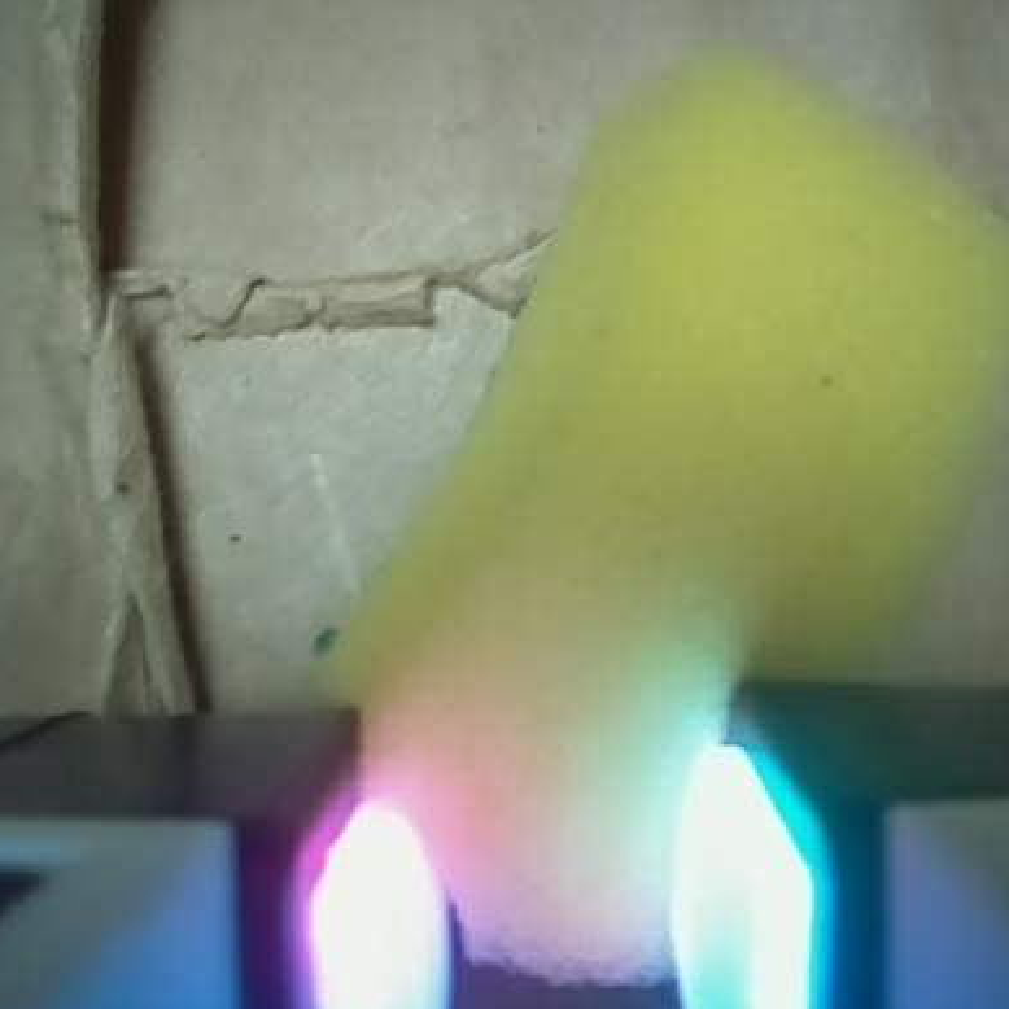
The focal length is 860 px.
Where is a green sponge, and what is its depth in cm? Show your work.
Position in the image: (737, 405)
Edge pixels: (467, 930), (880, 130)
Apparent size = sqrt((880 - 467)**2 + (930 - 130)**2) = 900 px
True size ~ 8.1 cm
Depth = focal length * true size / apparent size = 860 * 8.1 / 900 = 7.7 cm
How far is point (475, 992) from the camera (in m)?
0.07
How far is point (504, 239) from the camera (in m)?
0.08
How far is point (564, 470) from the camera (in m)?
0.07
